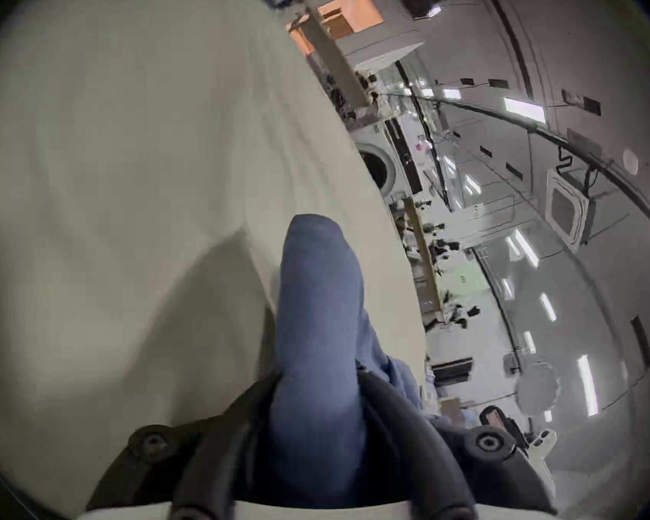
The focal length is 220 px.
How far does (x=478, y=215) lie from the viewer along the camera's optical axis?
5.781 metres

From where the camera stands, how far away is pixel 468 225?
5.935m

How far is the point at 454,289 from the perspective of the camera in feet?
15.332

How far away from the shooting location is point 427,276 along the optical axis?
79.56 inches

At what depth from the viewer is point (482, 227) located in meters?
5.864

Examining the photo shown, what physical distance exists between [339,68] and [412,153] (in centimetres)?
72.6

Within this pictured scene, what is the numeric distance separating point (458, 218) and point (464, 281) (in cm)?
246.5

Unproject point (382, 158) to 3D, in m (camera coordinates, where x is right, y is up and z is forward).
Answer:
(0.379, 0.672, 1.312)

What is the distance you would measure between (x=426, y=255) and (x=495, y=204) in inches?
248.94

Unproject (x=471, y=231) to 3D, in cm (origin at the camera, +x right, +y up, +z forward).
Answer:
(474.2, 91.6, 603.6)

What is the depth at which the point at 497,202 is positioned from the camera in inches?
218.94

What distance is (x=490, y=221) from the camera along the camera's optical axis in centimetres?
569.8

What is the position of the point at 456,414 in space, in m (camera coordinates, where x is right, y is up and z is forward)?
(2.118, -2.451, 2.491)

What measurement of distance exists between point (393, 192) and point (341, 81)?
33.78 inches

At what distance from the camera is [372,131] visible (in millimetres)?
1195

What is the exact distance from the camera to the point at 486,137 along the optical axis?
6183mm
